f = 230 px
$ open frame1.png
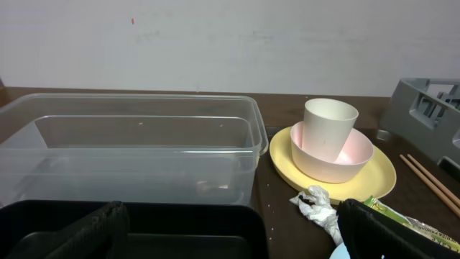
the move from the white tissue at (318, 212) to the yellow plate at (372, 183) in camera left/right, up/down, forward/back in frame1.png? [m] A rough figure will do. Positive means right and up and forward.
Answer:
(0.10, 0.02, 0.06)
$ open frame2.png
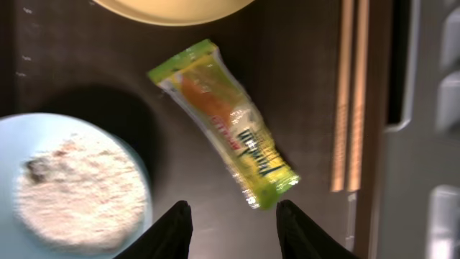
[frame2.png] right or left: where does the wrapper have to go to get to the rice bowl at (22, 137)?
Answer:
left
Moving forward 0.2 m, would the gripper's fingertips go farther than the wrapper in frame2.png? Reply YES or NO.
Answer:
YES
